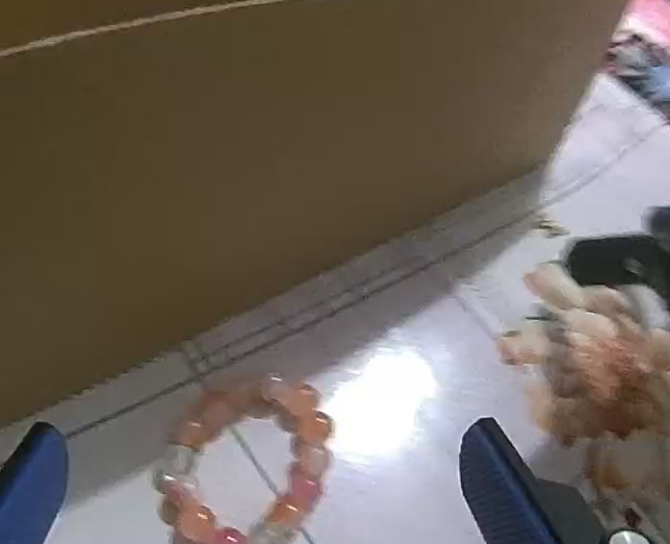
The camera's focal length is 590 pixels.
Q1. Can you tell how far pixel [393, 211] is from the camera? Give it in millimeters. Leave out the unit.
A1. 213

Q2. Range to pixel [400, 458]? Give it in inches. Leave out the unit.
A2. 6.8

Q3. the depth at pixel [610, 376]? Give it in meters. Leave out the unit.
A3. 0.212

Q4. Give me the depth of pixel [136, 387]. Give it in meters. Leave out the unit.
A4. 0.167

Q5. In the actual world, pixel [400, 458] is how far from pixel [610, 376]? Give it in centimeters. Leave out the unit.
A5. 9.8

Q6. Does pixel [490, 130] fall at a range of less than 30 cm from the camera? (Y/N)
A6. Y

